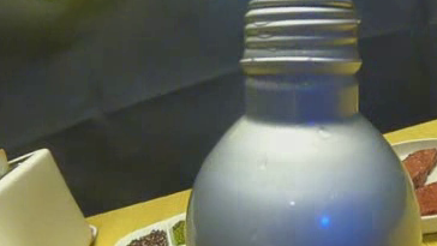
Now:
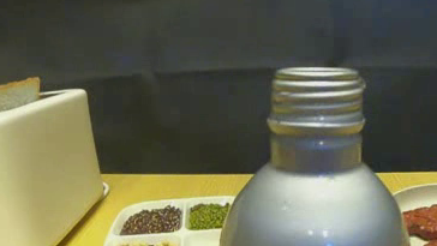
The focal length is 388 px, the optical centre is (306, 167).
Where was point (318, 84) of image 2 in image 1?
moved
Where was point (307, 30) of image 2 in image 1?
[230, 37]
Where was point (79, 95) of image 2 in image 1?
[44, 154]
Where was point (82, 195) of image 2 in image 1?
[76, 241]
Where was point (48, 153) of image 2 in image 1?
[36, 214]
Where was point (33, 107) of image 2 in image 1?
[9, 178]
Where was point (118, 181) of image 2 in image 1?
[102, 221]
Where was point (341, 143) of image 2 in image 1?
moved
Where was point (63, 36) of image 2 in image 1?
[9, 98]
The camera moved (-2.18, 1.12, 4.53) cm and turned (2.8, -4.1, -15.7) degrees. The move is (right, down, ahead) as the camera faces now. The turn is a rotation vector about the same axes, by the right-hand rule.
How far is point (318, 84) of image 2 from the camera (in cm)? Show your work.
In image 1: it moved, so can't triangulate
Depth ≈ 10.1 cm
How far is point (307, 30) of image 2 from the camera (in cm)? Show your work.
In image 1: (230, 37)
Lens distortion: too large to triangulate
Depth ≈ 60.1 cm
